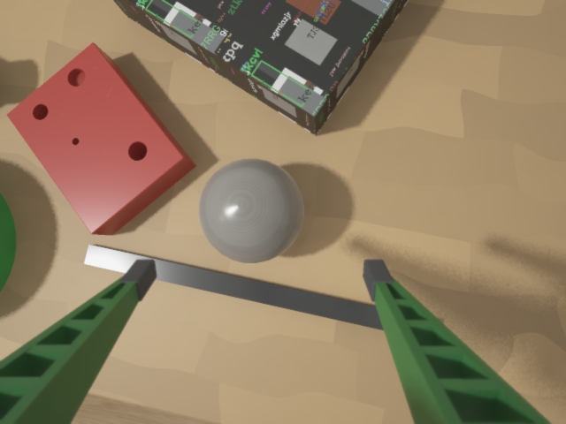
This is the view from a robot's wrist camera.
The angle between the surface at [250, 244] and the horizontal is 42 deg.
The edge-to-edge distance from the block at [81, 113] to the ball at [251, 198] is 25 millimetres.
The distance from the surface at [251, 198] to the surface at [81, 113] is 130 millimetres.
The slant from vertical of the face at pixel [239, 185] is 68 deg.
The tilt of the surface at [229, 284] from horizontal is 0 deg.
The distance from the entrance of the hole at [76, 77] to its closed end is 5 millimetres.
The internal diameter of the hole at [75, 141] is 5 millimetres.
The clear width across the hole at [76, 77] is 12 millimetres.
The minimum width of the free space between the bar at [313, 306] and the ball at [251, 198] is 18 millimetres.
